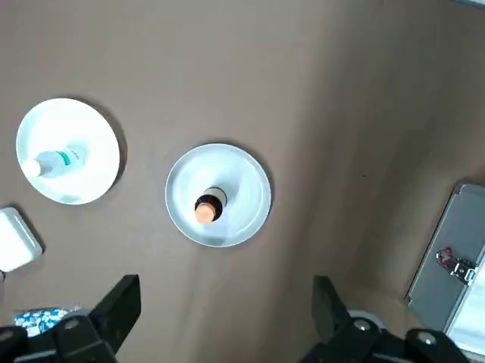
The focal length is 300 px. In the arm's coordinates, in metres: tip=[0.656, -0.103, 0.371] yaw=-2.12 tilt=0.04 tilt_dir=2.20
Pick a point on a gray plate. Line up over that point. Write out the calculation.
Gray plate: pixel (244, 167)
Spot straight below the gripper: (246, 180)
Error right in the image ≈ -0.003 m
Error up in the image ≈ 0.023 m
Image right, in the arm's axes = (cos(yaw), sin(yaw)) = (cos(-2.12), sin(-2.12)) = (-0.522, -0.853)
Image up, in the arm's axes = (-sin(yaw), cos(yaw)) = (0.853, -0.522)
Move = error right × image right + error up × image up = -0.003 × (-0.522, -0.853) + 0.023 × (0.853, -0.522) = (0.021, -0.009) m
New position = tip + move = (0.656, -0.103) + (0.021, -0.009) = (0.677, -0.112) m
Distance to move = √(0.021² + (-0.009)²) = 0.023 m
Lined up already (within 0.02 m)? 0.023 ≥ 0.02, so no
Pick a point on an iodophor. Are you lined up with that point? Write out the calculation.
Iodophor: pixel (211, 205)
Spot straight below the gripper: (246, 180)
Error right in the image ≈ -0.049 m
Error up in the image ≈ -0.025 m
Image right, in the arm's axes = (cos(yaw), sin(yaw)) = (cos(-2.12), sin(-2.12)) = (-0.522, -0.853)
Image up, in the arm's axes = (-sin(yaw), cos(yaw)) = (0.853, -0.522)
Move = error right × image right + error up × image up = -0.049 × (-0.522, -0.853) + (-0.025) × (0.853, -0.522) = (0.004, 0.055) m
New position = tip + move = (0.656, -0.103) + (0.004, 0.055) = (0.660, -0.048) m
Distance to move = √(0.004² + 0.055²) = 0.055 m
Lined up (within 0.02 m)? 0.055 ≥ 0.02, so no
